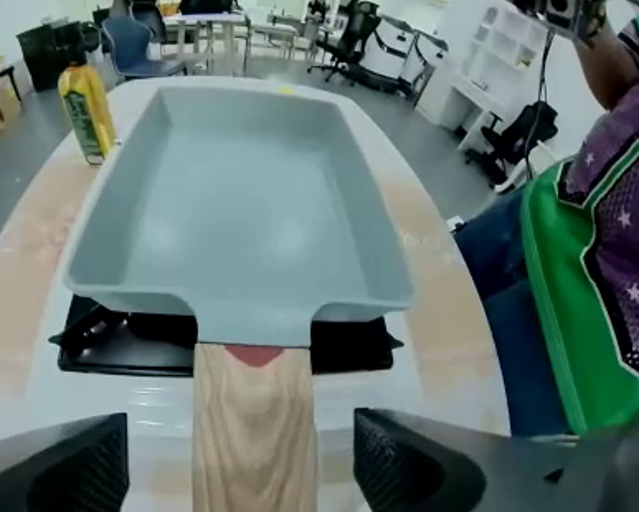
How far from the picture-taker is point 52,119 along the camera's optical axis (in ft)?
4.75

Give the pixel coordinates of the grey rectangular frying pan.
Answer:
(231, 203)

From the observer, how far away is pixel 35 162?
1087mm

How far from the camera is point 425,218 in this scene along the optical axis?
43.2 centimetres

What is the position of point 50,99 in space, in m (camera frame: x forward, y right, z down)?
(1.646, -2.941, -2.099)

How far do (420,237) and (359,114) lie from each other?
416 mm

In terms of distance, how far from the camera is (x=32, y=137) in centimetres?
122.5

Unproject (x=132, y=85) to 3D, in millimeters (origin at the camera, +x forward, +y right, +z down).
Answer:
(493, -457, -494)

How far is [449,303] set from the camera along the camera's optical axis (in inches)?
13.23

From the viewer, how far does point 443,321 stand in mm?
314

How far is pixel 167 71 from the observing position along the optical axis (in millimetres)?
1376

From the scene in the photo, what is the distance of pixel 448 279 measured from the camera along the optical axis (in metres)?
0.36

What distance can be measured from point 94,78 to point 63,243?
8.90 inches
